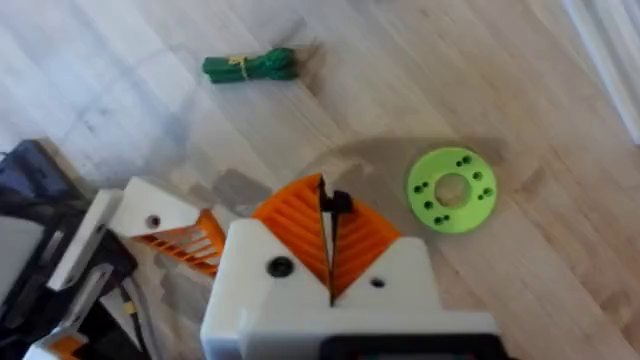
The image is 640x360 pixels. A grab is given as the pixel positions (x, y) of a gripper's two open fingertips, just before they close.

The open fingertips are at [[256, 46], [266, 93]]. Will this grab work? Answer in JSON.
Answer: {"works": true}

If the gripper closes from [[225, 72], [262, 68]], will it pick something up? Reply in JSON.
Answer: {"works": false, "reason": "too_narrow"}

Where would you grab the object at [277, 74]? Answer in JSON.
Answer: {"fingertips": [[250, 49], [253, 90]]}

